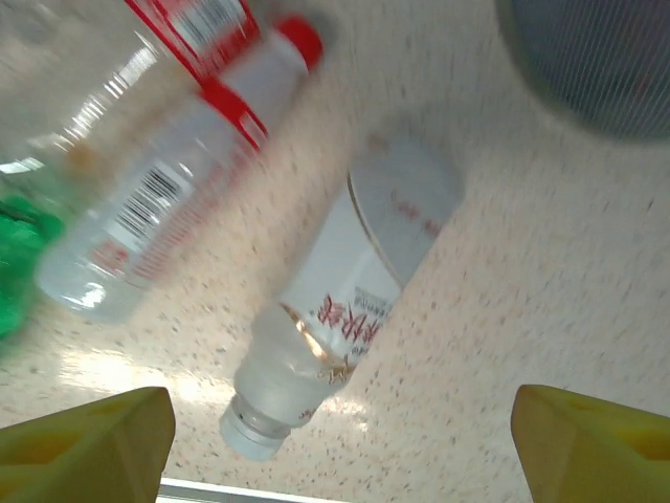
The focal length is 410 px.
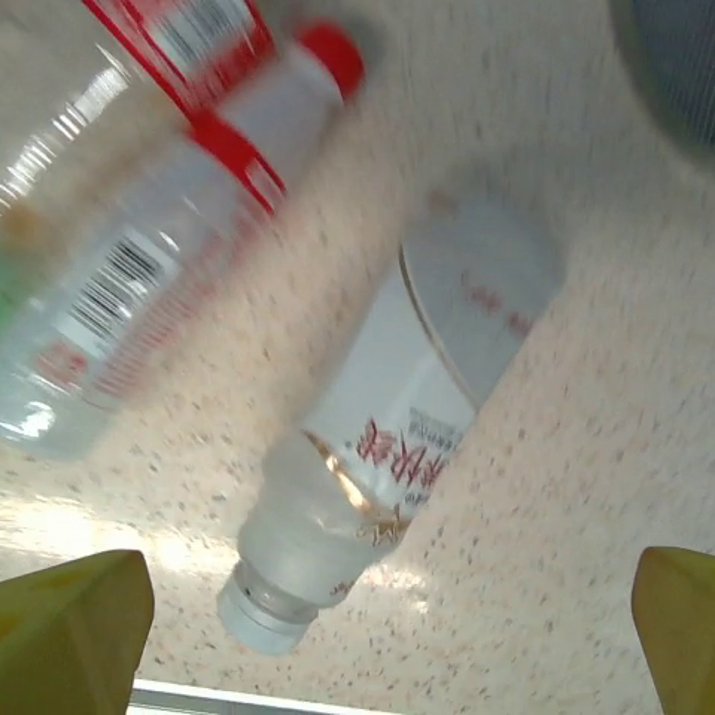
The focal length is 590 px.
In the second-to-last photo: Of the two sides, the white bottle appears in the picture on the left.
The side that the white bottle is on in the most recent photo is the left.
